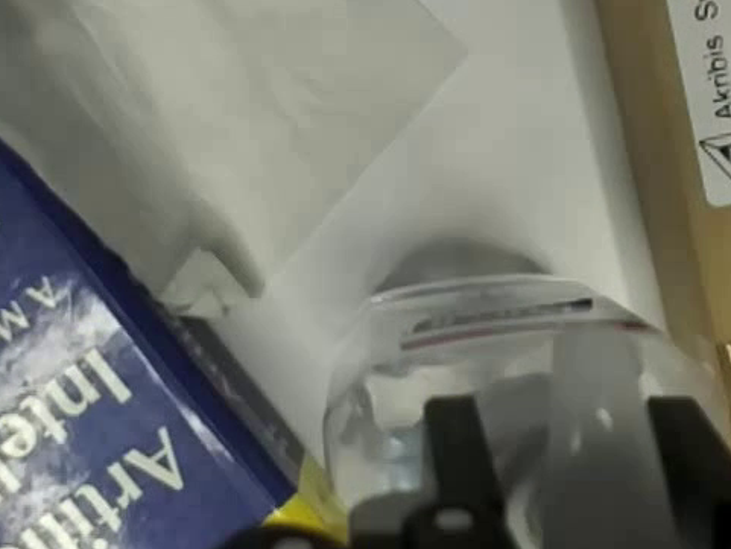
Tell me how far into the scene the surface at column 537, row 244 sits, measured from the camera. approximately 12.7 inches
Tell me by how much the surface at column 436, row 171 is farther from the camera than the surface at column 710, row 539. approximately 7.1 inches
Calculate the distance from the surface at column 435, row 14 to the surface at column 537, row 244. approximately 2.8 inches
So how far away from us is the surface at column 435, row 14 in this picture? approximately 12.4 inches
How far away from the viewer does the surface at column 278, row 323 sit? approximately 12.7 inches
